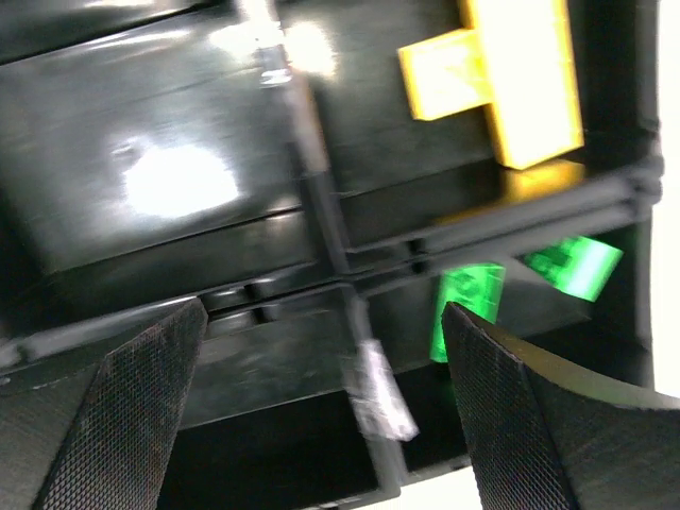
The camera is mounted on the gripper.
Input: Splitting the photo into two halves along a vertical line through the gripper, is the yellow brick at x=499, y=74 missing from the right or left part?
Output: Left.
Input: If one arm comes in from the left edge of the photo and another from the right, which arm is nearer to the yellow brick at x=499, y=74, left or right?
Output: Right.
